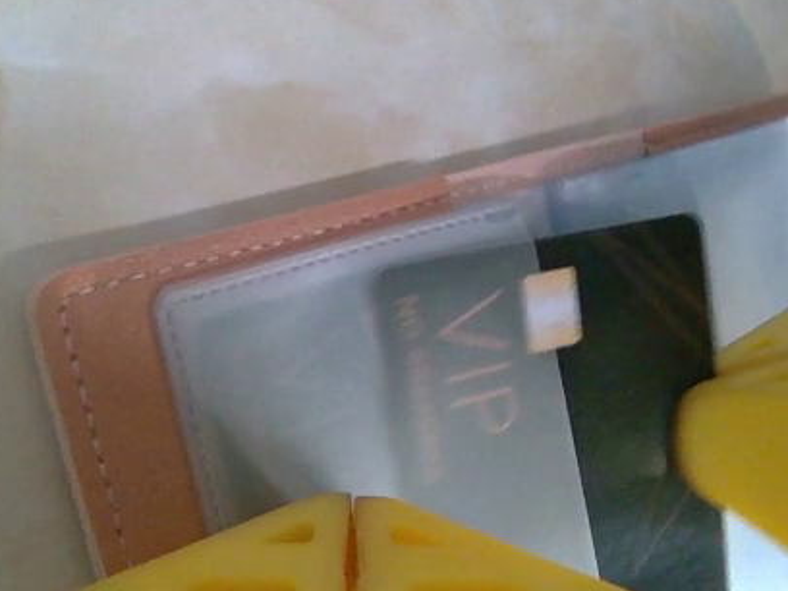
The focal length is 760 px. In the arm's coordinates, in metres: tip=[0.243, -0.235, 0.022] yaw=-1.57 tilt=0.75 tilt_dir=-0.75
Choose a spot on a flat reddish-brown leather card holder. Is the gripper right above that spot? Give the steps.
Flat reddish-brown leather card holder: pixel (109, 389)
Where the gripper would land: (311, 516)
Gap right in the picture ~ -0.027 m
Gap up in the picture ~ 0.019 m
Picture right, in the arm's axes = (cos(yaw), sin(yaw)) = (cos(-1.57), sin(-1.57)) = (0.001, -1.000)
Picture up, in the arm's axes = (-sin(yaw), cos(yaw)) = (1.000, 0.001)
Move = gap right * picture right + gap up * picture up = -0.027 * (0.001, -1.000) + 0.019 * (1.000, 0.001) = (0.019, 0.027) m
New position = tip + move = (0.243, -0.235) + (0.019, 0.027) = (0.262, -0.208) m
Length of the move = sqrt(0.019**2 + 0.027**2) = 0.033 m
Lined up (within 0.02 m)? 0.033 >= 0.02, so no
